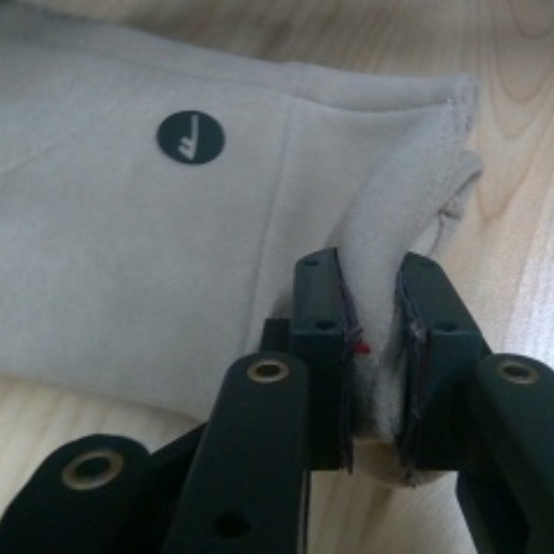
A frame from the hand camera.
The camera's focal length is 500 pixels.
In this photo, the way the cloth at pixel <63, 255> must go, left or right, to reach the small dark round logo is right.
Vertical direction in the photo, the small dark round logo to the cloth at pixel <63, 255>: down.
